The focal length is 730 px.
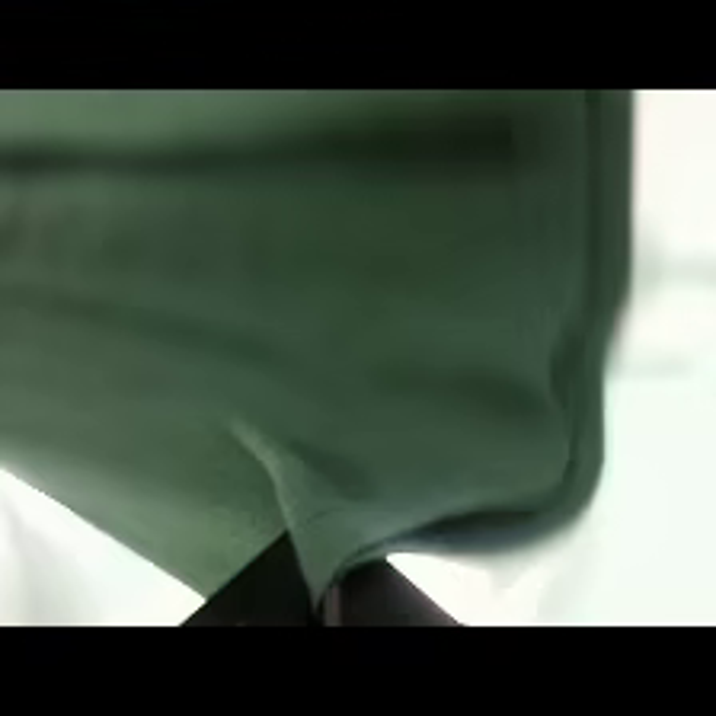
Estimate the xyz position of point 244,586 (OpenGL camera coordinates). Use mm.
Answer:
(-13, -38, -148)

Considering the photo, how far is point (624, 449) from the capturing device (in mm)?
216

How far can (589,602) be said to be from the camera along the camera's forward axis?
0.785 feet

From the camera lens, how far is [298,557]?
16.5cm

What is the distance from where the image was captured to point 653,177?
190 millimetres

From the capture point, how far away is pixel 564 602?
0.246m

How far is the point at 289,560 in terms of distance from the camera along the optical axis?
16.3cm

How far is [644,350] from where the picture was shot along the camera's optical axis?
203 millimetres

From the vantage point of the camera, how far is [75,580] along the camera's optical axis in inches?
19.92

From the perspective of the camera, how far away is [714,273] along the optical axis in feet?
0.607

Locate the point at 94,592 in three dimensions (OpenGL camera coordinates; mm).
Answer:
(-145, -130, -490)

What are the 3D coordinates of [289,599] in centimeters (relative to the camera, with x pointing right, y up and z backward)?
(-0.4, -3.9, -14.3)
